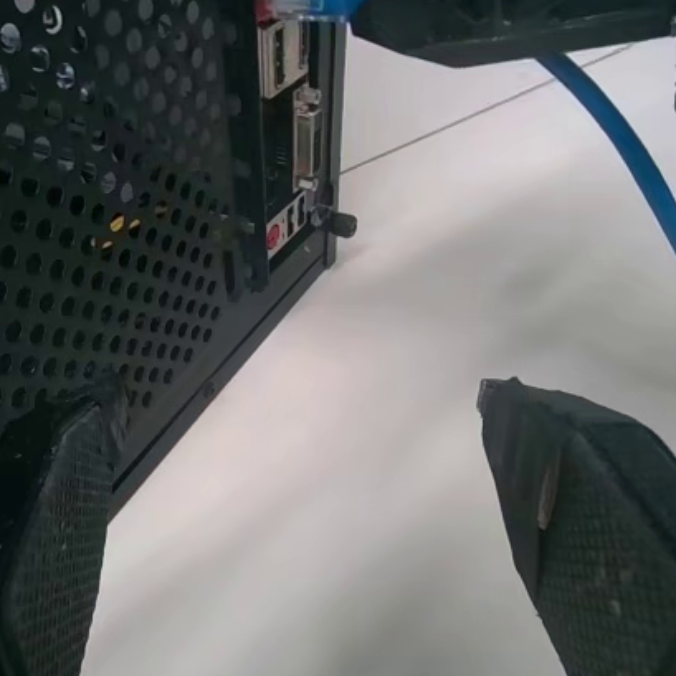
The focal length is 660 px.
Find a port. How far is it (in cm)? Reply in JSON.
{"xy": [308, 131], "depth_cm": 22.4}
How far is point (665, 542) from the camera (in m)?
0.060
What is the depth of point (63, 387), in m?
0.159
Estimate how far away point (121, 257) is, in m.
0.164
